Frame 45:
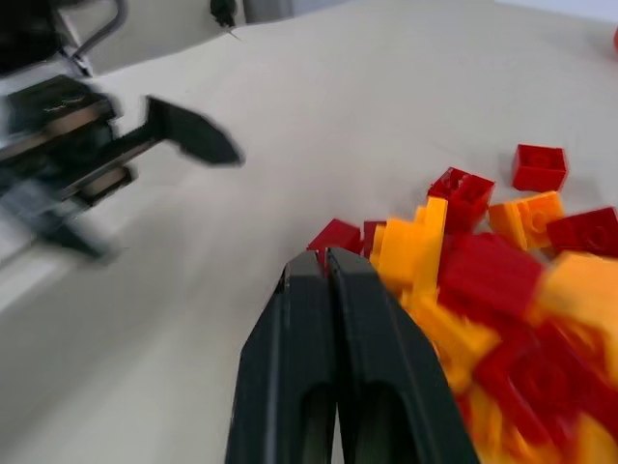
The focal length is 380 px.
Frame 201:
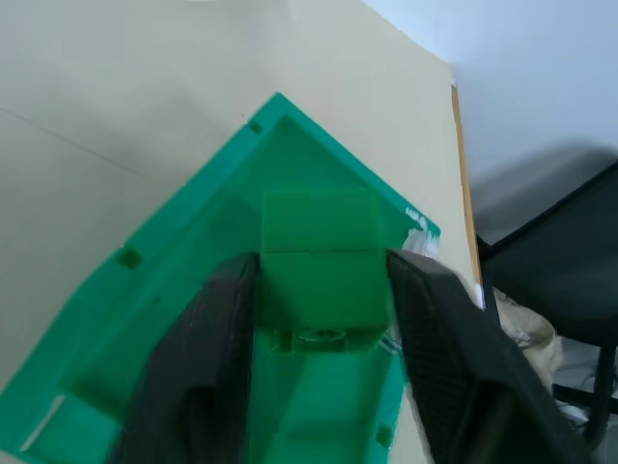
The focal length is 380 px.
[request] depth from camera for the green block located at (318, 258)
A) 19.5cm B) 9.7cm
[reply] B
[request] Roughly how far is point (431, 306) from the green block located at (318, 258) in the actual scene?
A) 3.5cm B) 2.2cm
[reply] A
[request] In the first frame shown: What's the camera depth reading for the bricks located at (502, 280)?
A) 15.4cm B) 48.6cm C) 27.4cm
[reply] A
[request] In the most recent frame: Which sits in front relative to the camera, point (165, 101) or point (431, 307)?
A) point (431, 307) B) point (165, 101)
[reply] A
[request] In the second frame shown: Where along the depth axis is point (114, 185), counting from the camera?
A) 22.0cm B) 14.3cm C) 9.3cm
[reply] A
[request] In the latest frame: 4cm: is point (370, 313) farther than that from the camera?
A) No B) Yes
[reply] B
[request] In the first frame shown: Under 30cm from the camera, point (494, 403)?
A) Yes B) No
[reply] A
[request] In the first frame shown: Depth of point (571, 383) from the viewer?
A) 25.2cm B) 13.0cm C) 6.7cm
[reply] B
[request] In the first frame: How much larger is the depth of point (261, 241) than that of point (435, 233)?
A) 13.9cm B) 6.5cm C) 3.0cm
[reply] B
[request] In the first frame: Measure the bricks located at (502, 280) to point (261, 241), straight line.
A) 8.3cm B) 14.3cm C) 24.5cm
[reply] B
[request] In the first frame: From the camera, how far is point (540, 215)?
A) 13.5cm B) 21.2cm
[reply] B
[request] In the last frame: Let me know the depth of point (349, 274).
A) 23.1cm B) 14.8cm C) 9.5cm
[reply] C
